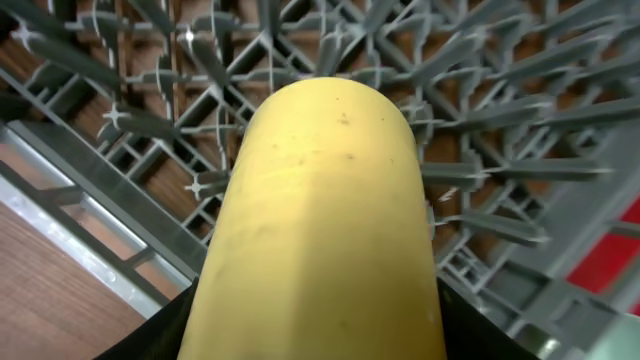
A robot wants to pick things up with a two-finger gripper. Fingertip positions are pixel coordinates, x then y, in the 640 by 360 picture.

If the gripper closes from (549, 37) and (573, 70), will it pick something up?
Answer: Yes

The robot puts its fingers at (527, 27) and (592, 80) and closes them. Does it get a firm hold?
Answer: Yes

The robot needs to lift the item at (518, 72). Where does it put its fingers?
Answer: [[531, 27], [582, 86]]

